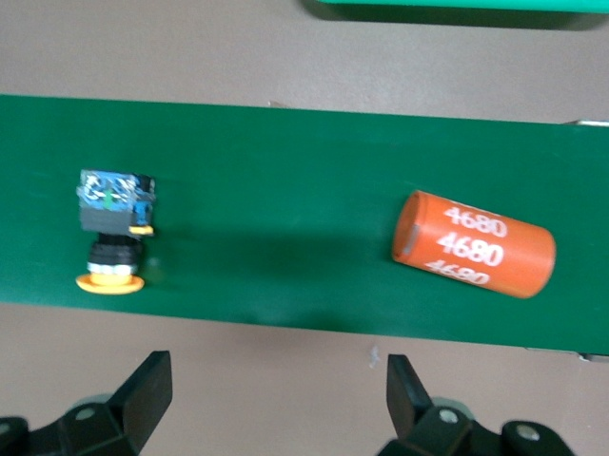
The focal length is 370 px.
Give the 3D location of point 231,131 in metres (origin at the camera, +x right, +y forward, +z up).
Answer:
(-0.049, 0.239, 0.064)

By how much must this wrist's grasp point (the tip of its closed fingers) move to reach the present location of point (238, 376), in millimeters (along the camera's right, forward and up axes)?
(-53, 180, -79)

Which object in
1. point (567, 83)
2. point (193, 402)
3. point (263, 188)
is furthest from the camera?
point (193, 402)

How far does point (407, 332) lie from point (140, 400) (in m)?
0.181

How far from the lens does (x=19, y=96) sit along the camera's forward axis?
9.56 inches

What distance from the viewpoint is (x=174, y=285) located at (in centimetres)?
25.6

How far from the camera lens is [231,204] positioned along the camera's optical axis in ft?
0.808

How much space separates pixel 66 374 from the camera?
13.96 inches

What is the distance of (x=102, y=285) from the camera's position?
23.3 centimetres

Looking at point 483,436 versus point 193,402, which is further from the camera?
point 193,402

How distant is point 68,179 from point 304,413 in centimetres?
28.1

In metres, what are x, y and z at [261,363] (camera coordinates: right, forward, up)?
(-0.042, 0.340, -0.124)

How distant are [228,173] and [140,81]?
5.51 inches

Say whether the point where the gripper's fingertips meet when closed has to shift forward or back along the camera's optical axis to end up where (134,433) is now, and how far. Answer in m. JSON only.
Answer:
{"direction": "back", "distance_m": 0.047}

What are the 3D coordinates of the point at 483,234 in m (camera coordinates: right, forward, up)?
(0.103, 0.214, -0.003)

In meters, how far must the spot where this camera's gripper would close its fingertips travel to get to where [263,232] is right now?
0.104

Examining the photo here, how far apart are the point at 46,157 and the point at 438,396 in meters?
0.371

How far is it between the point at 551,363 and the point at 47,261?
418 mm

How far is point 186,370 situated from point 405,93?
314 mm

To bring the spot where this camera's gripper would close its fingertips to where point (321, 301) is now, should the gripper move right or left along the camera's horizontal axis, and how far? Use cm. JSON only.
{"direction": "right", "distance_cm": 2.1}

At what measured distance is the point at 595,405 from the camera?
0.328 metres

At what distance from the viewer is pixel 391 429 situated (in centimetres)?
34.3

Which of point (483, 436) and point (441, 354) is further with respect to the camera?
point (441, 354)

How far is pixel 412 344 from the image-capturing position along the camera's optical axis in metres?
0.329

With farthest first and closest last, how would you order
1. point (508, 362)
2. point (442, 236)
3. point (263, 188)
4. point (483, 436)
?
point (508, 362) > point (263, 188) > point (442, 236) > point (483, 436)

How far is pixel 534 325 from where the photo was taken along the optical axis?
24.8 cm

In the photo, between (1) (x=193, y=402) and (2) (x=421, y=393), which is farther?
(1) (x=193, y=402)
